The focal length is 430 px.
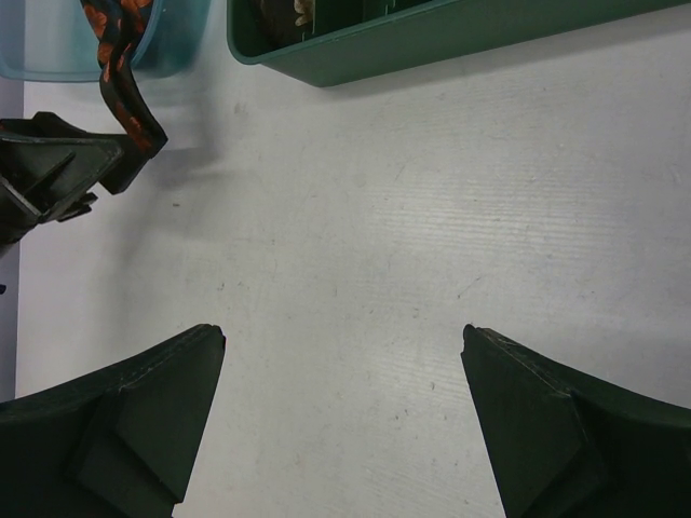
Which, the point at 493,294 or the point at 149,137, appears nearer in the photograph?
the point at 493,294

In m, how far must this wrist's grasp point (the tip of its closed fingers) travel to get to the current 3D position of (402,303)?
0.176

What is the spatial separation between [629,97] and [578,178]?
2.01 inches

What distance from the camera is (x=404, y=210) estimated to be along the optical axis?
0.316 m

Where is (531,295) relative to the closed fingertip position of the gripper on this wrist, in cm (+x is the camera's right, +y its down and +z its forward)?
(12.3, 0.5, 12.0)

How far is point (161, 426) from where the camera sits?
0.317 ft

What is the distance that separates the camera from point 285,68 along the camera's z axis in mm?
302

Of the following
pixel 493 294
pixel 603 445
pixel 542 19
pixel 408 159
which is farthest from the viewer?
pixel 408 159

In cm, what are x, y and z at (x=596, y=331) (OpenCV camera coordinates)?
(15.0, 4.4, 25.0)

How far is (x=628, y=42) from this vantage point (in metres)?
0.240

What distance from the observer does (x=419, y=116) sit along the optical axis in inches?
12.18

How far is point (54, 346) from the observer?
2.015 ft

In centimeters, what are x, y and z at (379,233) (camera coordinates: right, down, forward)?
(2.8, -1.8, 32.8)

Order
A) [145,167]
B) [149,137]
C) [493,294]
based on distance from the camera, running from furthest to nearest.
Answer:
[145,167] → [149,137] → [493,294]

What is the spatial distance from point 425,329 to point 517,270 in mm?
77

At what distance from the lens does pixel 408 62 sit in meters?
0.300

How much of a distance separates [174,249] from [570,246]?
38.2 centimetres

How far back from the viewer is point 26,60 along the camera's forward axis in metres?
0.525

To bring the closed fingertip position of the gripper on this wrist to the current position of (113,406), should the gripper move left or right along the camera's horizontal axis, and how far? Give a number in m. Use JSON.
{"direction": "left", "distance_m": 0.039}

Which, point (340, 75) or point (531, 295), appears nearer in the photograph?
point (531, 295)

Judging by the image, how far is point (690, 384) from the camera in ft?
0.744

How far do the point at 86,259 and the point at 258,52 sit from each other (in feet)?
1.348

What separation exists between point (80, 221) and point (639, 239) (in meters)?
0.622

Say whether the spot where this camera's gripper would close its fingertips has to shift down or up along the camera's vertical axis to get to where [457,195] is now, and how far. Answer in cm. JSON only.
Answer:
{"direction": "up", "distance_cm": 6.2}

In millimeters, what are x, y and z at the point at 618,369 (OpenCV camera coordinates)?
(160, 65, 244)

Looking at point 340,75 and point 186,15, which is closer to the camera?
point 340,75

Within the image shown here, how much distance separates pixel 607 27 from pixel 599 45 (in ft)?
0.034
